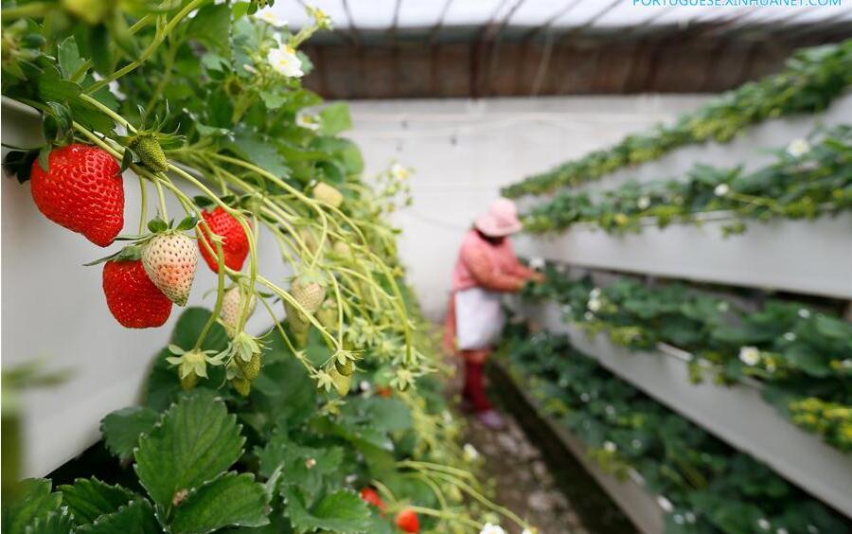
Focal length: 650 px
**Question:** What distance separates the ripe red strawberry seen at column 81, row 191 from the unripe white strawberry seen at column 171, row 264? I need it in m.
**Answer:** About 0.057 m, straight-line.

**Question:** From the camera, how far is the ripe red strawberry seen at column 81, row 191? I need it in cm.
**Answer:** I'd say 29.0 cm.

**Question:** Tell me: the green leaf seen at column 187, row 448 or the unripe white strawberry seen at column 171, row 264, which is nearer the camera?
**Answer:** Looks like the unripe white strawberry.

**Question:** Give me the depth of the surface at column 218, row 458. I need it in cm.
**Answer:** About 36.4 cm from the camera.

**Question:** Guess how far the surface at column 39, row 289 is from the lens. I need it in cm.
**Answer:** It's about 31.2 cm away.

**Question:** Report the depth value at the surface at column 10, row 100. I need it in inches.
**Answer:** That's 11.2 in.

